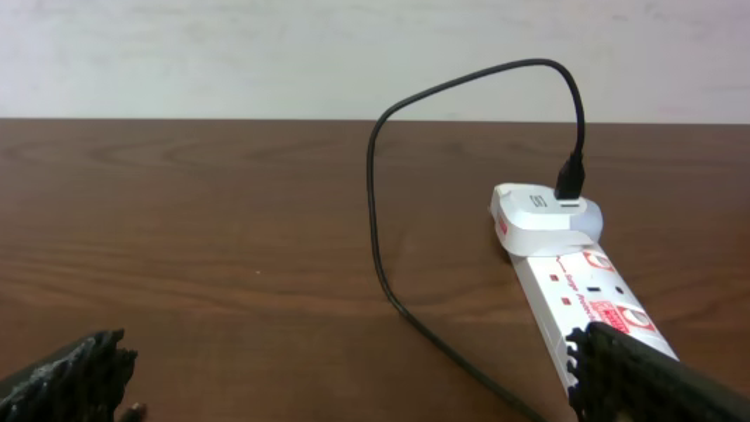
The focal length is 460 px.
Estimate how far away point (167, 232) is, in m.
0.407
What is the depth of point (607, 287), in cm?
29.5
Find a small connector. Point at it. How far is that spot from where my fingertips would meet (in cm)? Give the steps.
Where the fingertips would meet: pixel (337, 372), depth: about 9.5 cm
Small connector: pixel (569, 186), depth: about 33.1 cm
Forward = object depth - fingertip depth = 33.1 - 9.5 = 23.6 cm
Right of the fingertips: about 16.9 cm
Down from the fingertips: about -4.8 cm
Distance = sqrt(forward^2 + right^2 + down^2) = sqrt(23.6^2 + 16.9^2 + (-4.8)^2) = 29.4 cm
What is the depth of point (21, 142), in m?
0.592
